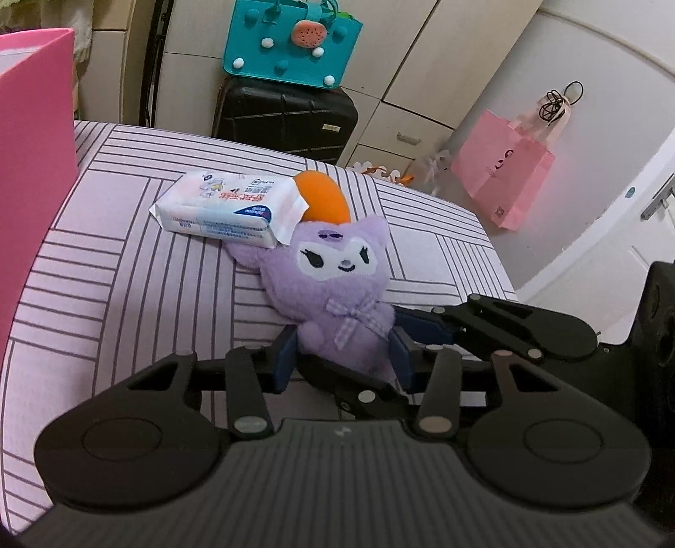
depth of the purple plush toy near (337, 286)
Answer in a sentence.
The photo places the purple plush toy near (337, 286) at a depth of 15.8 cm.
Estimate depth: the white tissue pack near (228, 210). Answer in a sentence.
The distance from the camera to the white tissue pack near (228, 210) is 15.7 cm.
Depth reading at the striped bed cover near (126, 274)? Answer in a sentence.
In camera coordinates, the striped bed cover near (126, 274) has a depth of 14.6 cm.
From where this photo was taken, how far away is the orange ball near (325, 198)? Answer in a sentence.
The photo places the orange ball near (325, 198) at a depth of 19.9 cm.
Out of the point at (290, 499) and the pink paper bag near (502, 172), which is closer in? Answer in a sentence.
Out of the point at (290, 499) and the pink paper bag near (502, 172), closest to the camera is the point at (290, 499).
How do the point at (453, 324) and the point at (344, 87) compare, which is closer to the camera? Answer in a sentence.
Of the two, the point at (453, 324) and the point at (344, 87), the one nearest the camera is the point at (453, 324).
Using depth, how far is the pink paper bag near (502, 172) from the purple plush toy near (337, 286)? Answer in a sentence.
distance from the pink paper bag near (502, 172) to the purple plush toy near (337, 286) is roughly 83.4 cm
What is the depth value of the point at (381, 335)? Answer in a sentence.
The point at (381, 335) is at a depth of 15.4 cm.
